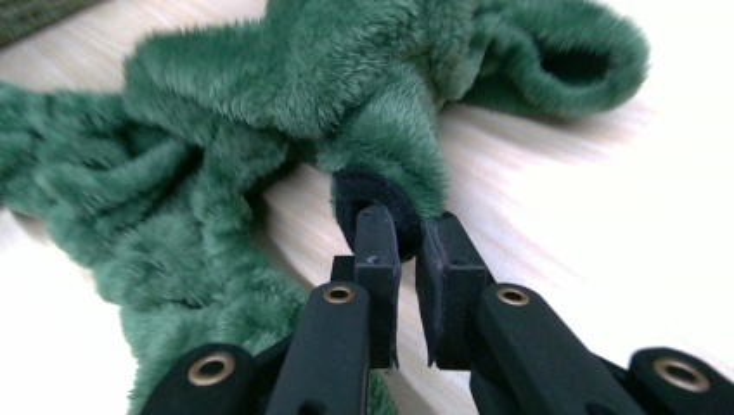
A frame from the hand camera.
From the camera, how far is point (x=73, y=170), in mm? Roughly 128 mm.
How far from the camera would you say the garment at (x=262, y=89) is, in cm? About 10.4 cm from the camera.
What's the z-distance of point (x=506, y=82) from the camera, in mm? Close to 171 mm.
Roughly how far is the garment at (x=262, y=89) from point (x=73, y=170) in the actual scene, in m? Close to 0.078 m.
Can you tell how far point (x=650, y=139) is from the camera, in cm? Looks like 16.1 cm.
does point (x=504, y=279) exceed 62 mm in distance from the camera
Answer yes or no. yes
